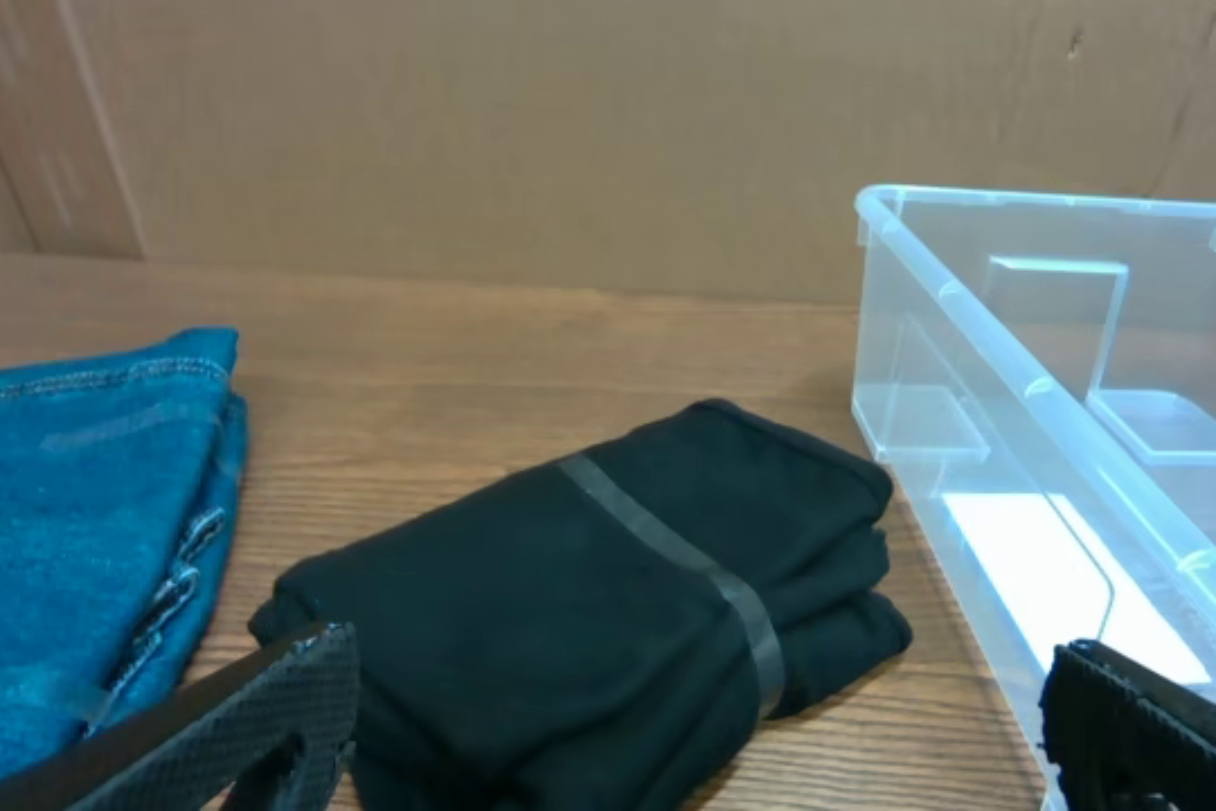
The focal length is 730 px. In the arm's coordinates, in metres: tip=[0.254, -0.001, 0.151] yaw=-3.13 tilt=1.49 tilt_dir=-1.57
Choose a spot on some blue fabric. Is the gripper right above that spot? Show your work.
Blue fabric: pixel (115, 426)
Going straight down, the gripper lands: below the image
Gap right in the image ~ -0.257 m
Gap up in the image ~ 0.210 m
Image right, in the arm's axes = (cos(yaw), sin(yaw)) = (cos(-3.13), sin(-3.13)) = (-1.000, -0.012)
Image up, in the arm's axes = (-sin(yaw), cos(yaw)) = (0.012, -1.000)
Move = gap right * image right + gap up * image up = -0.257 * (-1.000, -0.012) + 0.210 * (0.012, -1.000) = (0.260, -0.207) m
Goal = tip + move = (0.254, -0.001) + (0.260, -0.207) = (0.514, -0.208) m
Distance to move = sqrt(0.260**2 + (-0.207)**2) = 0.332 m
Lined up (within 0.02 m)? 0.332 >= 0.02, so no
